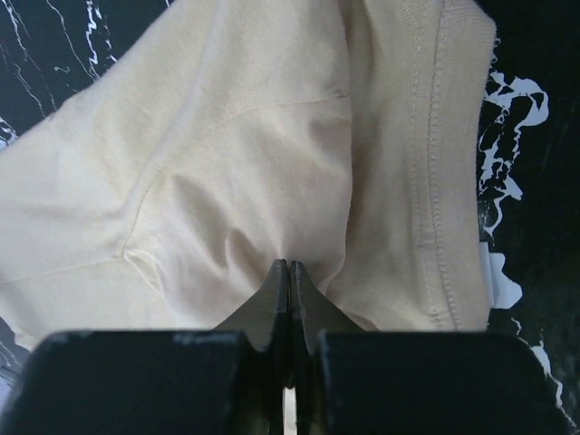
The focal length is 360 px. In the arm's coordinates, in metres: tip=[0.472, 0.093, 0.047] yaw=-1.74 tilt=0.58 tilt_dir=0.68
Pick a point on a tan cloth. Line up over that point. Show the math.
Tan cloth: at (263, 131)
Where the gripper would land: (300, 254)
Error right in the image ~ -0.023 m
Error up in the image ~ 0.050 m
Image right, in the arm's axes = (cos(yaw), sin(yaw)) = (cos(-1.74), sin(-1.74)) = (-0.168, -0.986)
Image up, in the arm's axes = (-sin(yaw), cos(yaw)) = (0.986, -0.168)
Move = error right * image right + error up * image up = -0.023 * (-0.168, -0.986) + 0.050 * (0.986, -0.168) = (0.053, 0.014) m
New position = tip + move = (0.472, 0.093) + (0.053, 0.014) = (0.525, 0.107) m
Distance to move = sqrt(0.053**2 + 0.014**2) = 0.055 m
Lined up before moving (within 0.02 m)? 0.055 >= 0.02, so no
